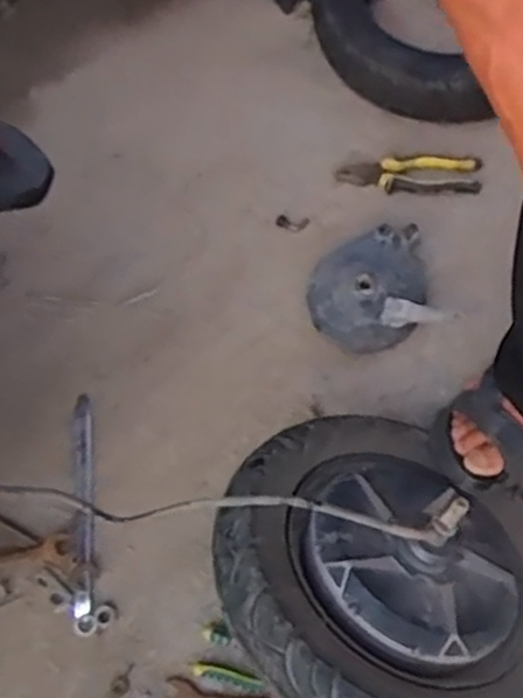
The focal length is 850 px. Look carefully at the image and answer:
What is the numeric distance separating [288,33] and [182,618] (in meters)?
0.881

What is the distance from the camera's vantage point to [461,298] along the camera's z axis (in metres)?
1.076

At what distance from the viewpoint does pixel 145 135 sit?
52.26 inches

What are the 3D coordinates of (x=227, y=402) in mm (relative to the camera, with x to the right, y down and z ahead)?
(-45, 71, 1117)

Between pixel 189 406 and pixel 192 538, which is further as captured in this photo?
pixel 189 406

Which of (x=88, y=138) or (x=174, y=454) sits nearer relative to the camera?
(x=174, y=454)

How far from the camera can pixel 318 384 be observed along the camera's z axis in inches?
44.36

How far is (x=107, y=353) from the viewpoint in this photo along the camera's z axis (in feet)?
3.751

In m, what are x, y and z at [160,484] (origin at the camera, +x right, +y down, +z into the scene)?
(-0.126, 0.171, 1.060)

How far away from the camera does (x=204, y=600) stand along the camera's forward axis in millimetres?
958

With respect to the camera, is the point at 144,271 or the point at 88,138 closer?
the point at 144,271

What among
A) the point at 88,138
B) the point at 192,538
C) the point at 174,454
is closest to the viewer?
the point at 192,538

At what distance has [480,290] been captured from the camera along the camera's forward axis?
1.086 m

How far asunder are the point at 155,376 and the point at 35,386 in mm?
155

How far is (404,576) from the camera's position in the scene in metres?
0.783

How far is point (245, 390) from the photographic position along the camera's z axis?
1126 mm

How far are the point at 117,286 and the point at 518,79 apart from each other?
0.822 m

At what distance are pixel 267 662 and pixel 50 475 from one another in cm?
46.1

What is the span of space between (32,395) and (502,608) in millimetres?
644

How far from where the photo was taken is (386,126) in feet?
4.029

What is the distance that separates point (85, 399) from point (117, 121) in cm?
47.6

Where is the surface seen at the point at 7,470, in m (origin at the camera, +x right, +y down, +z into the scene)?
(-0.311, 0.151, 1.057)

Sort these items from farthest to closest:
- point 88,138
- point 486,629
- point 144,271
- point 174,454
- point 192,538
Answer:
point 88,138 → point 144,271 → point 174,454 → point 192,538 → point 486,629
